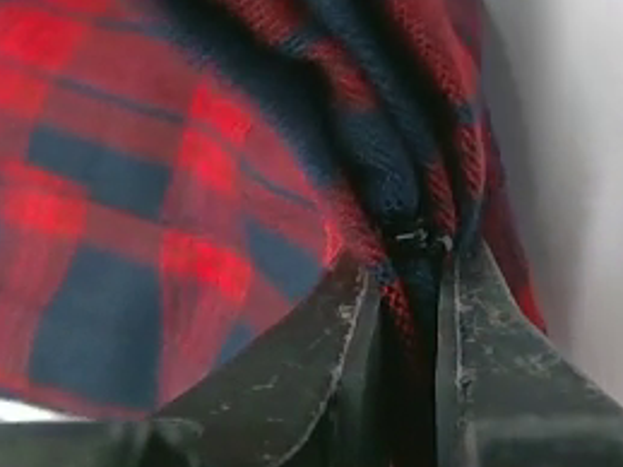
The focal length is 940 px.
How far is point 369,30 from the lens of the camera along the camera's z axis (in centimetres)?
16.9

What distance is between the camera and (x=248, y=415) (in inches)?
3.18

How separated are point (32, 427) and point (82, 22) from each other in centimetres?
23.5

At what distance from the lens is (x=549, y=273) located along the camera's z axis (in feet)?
0.714

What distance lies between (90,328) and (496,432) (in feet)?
0.852

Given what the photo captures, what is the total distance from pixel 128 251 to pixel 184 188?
0.112ft

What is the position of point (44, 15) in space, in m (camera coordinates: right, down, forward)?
(-0.072, -0.060, 0.266)

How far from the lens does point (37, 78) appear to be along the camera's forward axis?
272 millimetres

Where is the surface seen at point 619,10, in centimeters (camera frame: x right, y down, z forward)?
(6.6, -4.8, 19.3)

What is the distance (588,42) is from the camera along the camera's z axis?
200mm

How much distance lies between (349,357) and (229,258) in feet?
0.453

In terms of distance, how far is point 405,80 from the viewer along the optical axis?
0.538 ft

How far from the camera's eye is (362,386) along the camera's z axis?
9.0cm

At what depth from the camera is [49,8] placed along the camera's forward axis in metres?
0.264

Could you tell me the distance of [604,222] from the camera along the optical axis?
0.672ft

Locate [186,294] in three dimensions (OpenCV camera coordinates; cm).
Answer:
(-3.2, 1.5, 25.5)
